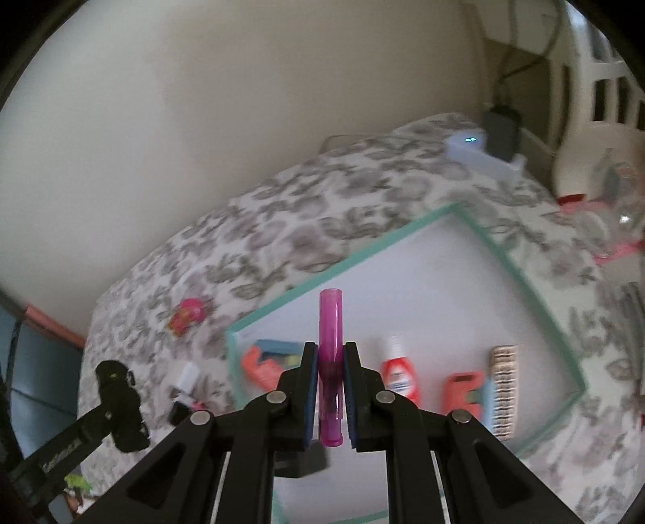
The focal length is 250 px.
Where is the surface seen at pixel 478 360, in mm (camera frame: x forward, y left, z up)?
(179, -132, -66)

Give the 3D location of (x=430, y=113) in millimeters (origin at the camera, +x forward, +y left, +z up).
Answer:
(382, -209, 346)

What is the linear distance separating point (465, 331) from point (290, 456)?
7.11 inches

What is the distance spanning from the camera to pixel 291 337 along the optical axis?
26.1 centimetres

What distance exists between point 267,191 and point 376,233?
243 millimetres

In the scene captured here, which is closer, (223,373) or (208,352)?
(223,373)

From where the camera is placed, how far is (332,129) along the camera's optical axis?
0.410m

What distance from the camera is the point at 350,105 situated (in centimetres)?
37.3

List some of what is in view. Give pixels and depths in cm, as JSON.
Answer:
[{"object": "light", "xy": [470, 140], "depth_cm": 26.3}, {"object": "striped strip", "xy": [503, 391], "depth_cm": 14.6}, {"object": "purple translucent tube", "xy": [331, 362], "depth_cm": 11.5}, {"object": "tray", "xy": [403, 238], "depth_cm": 24.9}]

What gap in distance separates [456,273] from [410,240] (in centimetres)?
6.1

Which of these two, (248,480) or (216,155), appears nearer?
(248,480)

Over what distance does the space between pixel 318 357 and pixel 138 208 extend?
2.029 feet

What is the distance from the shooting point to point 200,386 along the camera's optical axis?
11.16 inches

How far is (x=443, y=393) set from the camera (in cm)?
17.9

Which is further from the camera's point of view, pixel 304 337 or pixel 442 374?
pixel 304 337

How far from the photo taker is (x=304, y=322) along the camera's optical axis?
0.866ft

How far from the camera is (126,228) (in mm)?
498

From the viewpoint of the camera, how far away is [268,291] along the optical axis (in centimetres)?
30.8
